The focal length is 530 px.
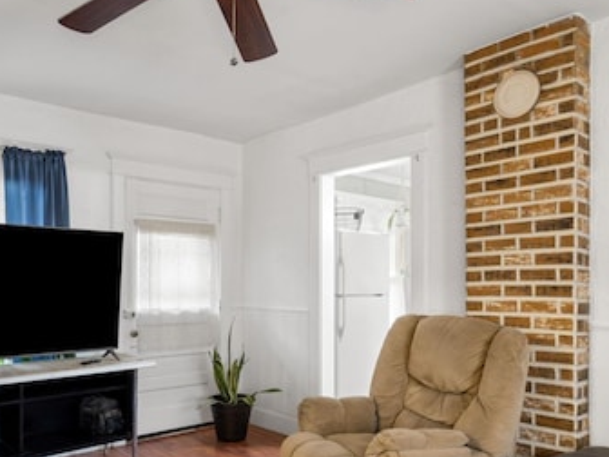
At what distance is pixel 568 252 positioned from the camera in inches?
108

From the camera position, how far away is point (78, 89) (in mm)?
3549

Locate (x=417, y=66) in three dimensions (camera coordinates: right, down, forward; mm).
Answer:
(666, -962, 3359)

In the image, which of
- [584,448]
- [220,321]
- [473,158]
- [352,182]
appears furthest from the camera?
[352,182]

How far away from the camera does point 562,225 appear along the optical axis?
9.06ft

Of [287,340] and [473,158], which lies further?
[287,340]

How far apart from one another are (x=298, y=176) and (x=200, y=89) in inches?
46.4

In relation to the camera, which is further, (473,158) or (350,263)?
(350,263)

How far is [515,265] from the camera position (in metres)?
2.92

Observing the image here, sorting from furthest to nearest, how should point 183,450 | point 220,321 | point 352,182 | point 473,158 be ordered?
1. point 352,182
2. point 220,321
3. point 183,450
4. point 473,158

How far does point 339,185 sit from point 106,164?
236cm

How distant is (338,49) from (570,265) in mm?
1668

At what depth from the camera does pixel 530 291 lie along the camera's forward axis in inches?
112

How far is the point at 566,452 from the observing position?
2634 mm

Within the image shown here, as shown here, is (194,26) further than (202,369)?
No

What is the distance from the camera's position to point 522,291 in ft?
9.43

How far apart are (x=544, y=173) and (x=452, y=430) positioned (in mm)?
1380

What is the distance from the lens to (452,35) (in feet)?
9.72

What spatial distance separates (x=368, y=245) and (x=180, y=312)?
1.70m

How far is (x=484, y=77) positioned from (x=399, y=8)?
755mm

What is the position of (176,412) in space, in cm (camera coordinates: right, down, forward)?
(-109, 156, 429)

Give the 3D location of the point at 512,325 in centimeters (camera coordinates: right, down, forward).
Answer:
(110, 53, 291)

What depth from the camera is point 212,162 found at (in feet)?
15.7
